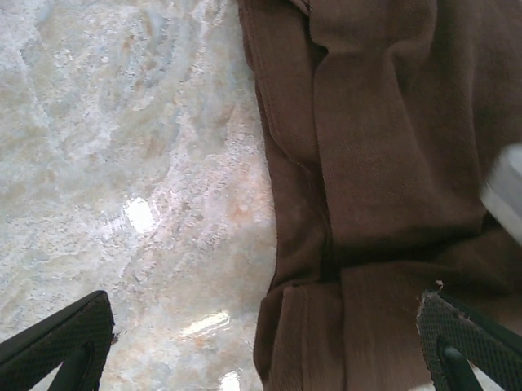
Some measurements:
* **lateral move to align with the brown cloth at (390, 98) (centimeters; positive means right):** +9
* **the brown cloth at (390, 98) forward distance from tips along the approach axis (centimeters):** 16
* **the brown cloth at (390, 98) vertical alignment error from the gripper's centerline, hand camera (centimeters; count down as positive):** -3
